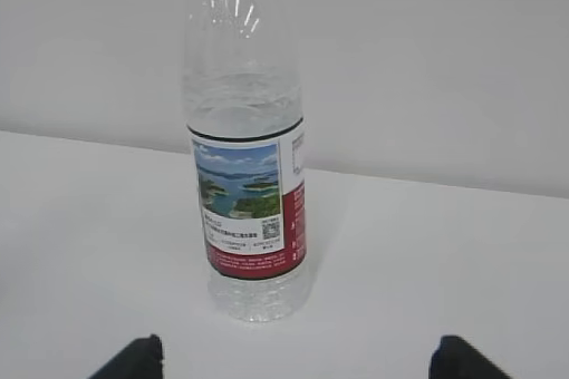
- is it lined up with the bottle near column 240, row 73 within 0.02 metres or not
[A] Yes
[B] No
- [B] No
- From the jaws, how far left or right is the red-and-white label?
- Left by 0.018 metres
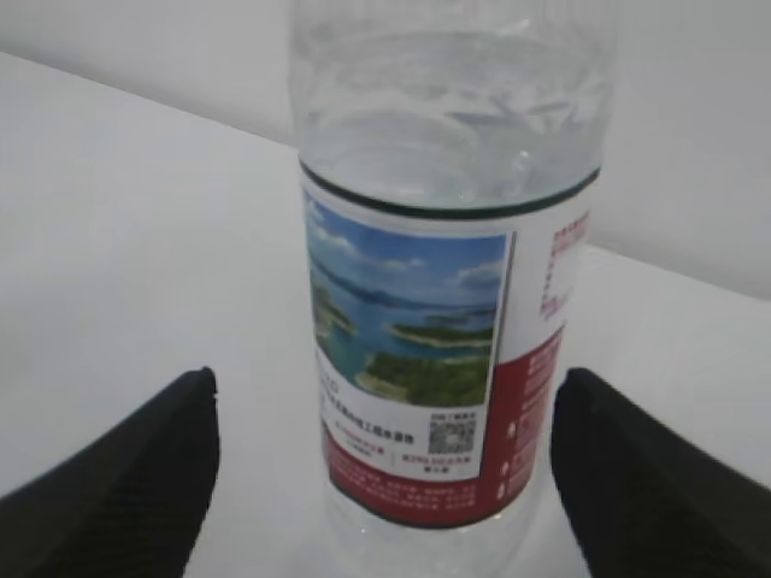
- From the jaws, how far left or right is the red-and-white label?
- Right by 0.011 metres
